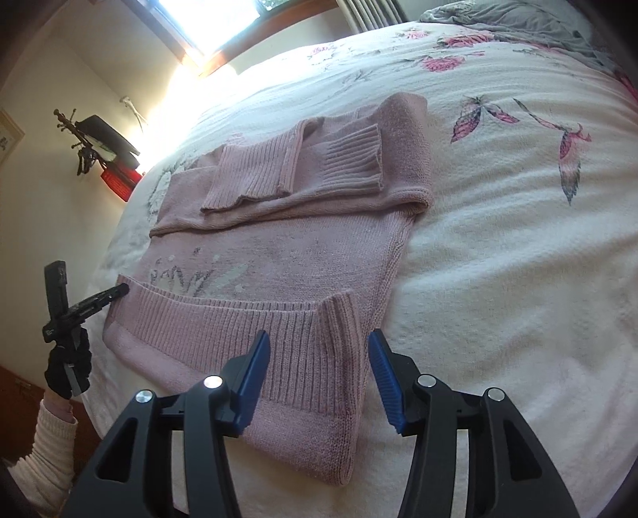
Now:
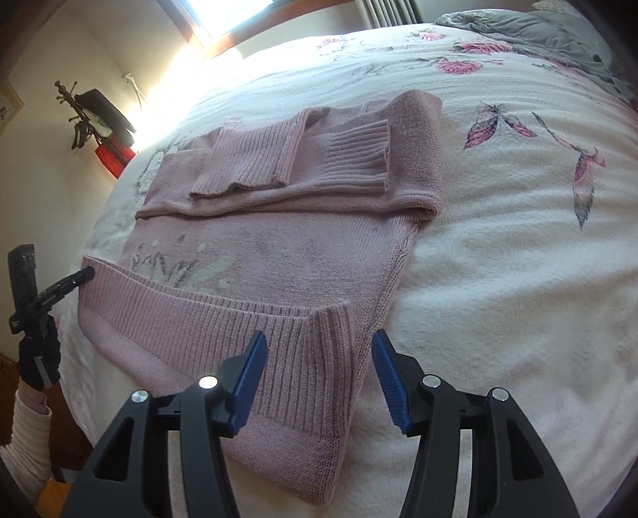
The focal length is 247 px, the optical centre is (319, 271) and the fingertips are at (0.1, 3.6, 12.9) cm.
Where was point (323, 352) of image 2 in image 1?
[332, 336]
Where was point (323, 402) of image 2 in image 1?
[335, 383]
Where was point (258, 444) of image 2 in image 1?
[277, 430]
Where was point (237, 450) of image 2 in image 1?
[258, 438]
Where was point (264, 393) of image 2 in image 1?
[282, 382]
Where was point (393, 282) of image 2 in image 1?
[391, 271]
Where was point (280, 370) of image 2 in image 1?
[296, 360]
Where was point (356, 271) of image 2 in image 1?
[358, 264]
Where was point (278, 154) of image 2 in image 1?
[280, 166]
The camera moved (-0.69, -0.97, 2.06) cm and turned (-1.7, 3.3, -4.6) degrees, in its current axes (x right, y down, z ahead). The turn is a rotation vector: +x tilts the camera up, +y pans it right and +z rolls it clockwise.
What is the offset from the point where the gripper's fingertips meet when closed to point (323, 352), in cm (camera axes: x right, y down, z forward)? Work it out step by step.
Same point in image 1: (332, 336)
Lens distortion: small
With the camera's turn undone = (332, 336) rotated by (1.7, -3.3, 4.6) degrees = (313, 328)
Parallax in y = 328 - 352 = -24 px
Pixels from centre = 328 - 271 = 57 px
Depth = (focal length · move down - pixels from centre · move ahead) / parallax = (247 · (-0.97) - 57 · 2.06) / (-24) = (-239.59 - 117.42) / (-24) = -357.01 / (-24) = 14.9 cm
Right of the camera ≈ 0.2 cm
Down from the camera ≈ 5.1 cm
From the fingertips = (right, down, depth) - fingertips = (0.2, 5.1, 14.9) - (0.1, 3.6, 12.9) = (0.1, 1.5, 2.0) cm
Between the fingers? no
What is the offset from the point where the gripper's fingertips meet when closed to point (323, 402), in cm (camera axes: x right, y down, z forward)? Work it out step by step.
Same point in image 1: (335, 383)
Lens distortion: too large to triangulate
Depth by eye ≈ 14.1 cm
Right of the camera ≈ 0.3 cm
Down from the camera ≈ 8.4 cm
From the fingertips = (right, down, depth) - fingertips = (0.3, 8.4, 14.1) - (0.1, 3.6, 12.9) = (0.2, 4.8, 1.2) cm
Between the fingers? no
